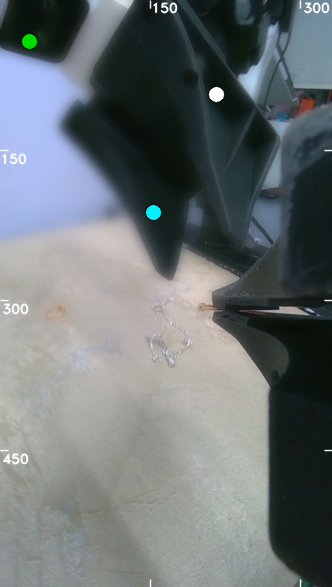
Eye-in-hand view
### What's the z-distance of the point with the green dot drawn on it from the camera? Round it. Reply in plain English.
It's 16 cm away.

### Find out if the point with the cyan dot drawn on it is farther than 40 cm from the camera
No.

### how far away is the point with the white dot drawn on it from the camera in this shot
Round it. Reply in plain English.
Depth: 16 cm.

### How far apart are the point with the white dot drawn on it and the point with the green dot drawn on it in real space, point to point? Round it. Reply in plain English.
About 11 cm, straight-line.

